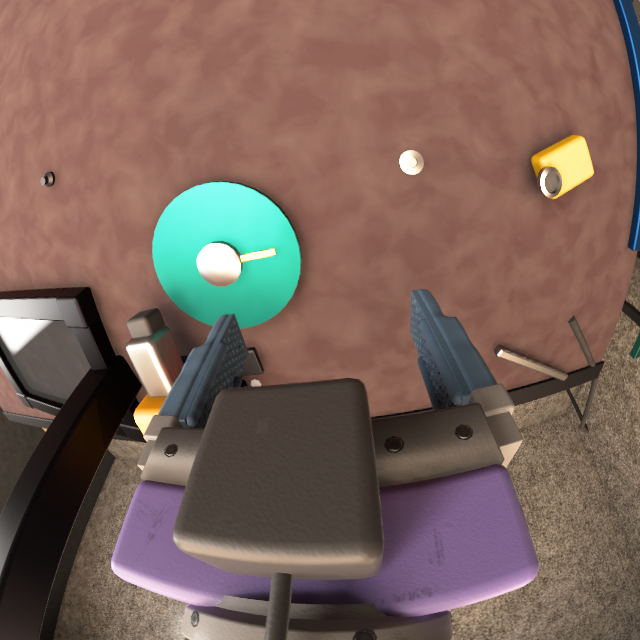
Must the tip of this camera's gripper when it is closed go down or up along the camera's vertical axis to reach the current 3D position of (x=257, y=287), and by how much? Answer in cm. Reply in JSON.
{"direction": "up", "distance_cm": 3.9}

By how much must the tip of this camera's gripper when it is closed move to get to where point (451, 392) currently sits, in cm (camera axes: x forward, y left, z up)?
(-7.1, -4.1, -2.2)

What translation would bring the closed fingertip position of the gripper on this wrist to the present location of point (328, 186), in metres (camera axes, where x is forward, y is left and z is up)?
(0.117, -0.006, 0.138)

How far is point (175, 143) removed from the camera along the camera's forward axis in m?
0.24

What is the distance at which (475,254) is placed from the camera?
1.013ft

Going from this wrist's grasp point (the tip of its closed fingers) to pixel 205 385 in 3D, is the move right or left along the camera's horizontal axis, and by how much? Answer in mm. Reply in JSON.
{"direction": "left", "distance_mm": 48}

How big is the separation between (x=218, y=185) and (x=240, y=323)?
168mm

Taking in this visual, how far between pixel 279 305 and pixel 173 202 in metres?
0.17

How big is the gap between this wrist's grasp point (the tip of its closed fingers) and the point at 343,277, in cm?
18.1

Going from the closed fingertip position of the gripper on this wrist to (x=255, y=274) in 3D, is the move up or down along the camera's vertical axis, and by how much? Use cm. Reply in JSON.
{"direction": "up", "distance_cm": 5.3}

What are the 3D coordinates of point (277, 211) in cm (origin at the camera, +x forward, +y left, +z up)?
(27.8, 4.3, 11.0)

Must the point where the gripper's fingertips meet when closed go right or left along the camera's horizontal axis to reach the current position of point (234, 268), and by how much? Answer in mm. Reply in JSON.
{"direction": "left", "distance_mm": 94}

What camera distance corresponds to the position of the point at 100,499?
1.91 m

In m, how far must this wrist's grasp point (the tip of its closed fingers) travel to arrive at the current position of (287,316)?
0.21

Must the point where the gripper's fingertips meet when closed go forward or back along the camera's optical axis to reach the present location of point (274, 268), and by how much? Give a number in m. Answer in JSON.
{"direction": "forward", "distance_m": 0.154}

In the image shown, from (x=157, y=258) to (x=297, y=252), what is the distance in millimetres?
170

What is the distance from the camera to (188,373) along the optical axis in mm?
115

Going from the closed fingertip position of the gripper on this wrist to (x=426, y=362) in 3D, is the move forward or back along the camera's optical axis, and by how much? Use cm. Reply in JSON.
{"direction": "back", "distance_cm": 3.2}

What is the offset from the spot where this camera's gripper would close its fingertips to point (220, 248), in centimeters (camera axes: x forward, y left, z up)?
(13.0, 10.7, 7.7)

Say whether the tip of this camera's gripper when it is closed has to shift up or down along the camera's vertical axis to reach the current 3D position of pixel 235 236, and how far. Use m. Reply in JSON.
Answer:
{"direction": "up", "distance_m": 0.091}
